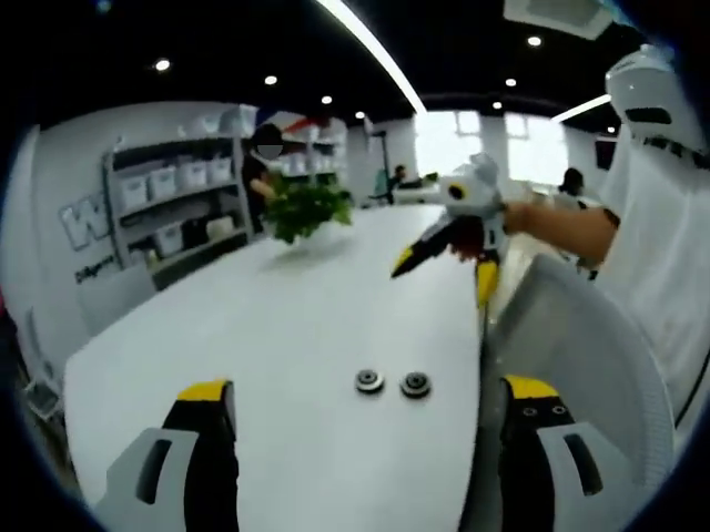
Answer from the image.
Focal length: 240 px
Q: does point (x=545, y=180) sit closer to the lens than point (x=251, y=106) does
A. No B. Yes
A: A. No
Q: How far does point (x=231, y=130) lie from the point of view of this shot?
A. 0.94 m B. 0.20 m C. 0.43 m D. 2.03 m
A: D. 2.03 m
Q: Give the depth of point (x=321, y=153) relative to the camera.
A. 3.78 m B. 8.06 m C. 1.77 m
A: A. 3.78 m
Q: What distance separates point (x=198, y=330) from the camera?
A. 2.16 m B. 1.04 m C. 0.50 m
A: C. 0.50 m
